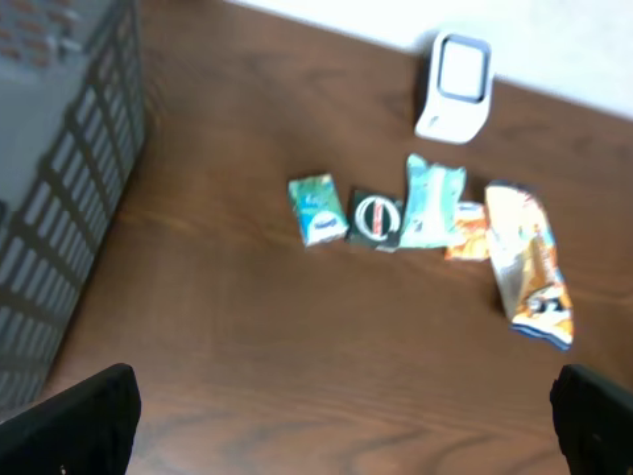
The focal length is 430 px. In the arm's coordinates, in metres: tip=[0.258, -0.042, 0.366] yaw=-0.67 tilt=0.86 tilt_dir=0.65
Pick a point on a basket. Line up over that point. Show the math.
Basket: pixel (32, 131)
Spot straight below the gripper: (236, 397)
Error right in the image ≈ -0.126 m
Error up in the image ≈ 0.121 m
Image right, in the arm's axes = (cos(yaw), sin(yaw)) = (cos(-0.67), sin(-0.67)) = (0.784, -0.621)
Image up, in the arm's axes = (-sin(yaw), cos(yaw)) = (0.621, 0.784)
Move = error right × image right + error up × image up = -0.126 × (0.784, -0.621) + 0.121 × (0.621, 0.784) = (-0.024, 0.173) m
Target = tip + move = (0.258, -0.042) + (-0.024, 0.173) = (0.234, 0.131) m
Distance to move = √((-0.024)² + 0.173²) = 0.175 m
Lined up already (within 0.02 m)? 0.175 ≥ 0.02, so no
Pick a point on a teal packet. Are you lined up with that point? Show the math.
Teal packet: pixel (314, 198)
Spot straight below the gripper: (236, 397)
Error right in the image ≈ 0.067 m
Error up in the image ≈ 0.218 m
Image right, in the arm's axes = (cos(yaw), sin(yaw)) = (cos(-0.67), sin(-0.67)) = (0.784, -0.621)
Image up, in the arm's axes = (-sin(yaw), cos(yaw)) = (0.621, 0.784)
Move = error right × image right + error up × image up = 0.067 × (0.784, -0.621) + 0.218 × (0.621, 0.784) = (0.188, 0.129) m
Target = tip + move = (0.258, -0.042) + (0.188, 0.129) = (0.446, 0.087) m
Distance to move = √(0.188² + 0.129²) = 0.228 m
Lined up (within 0.02 m)? 0.228 ≥ 0.02, so no
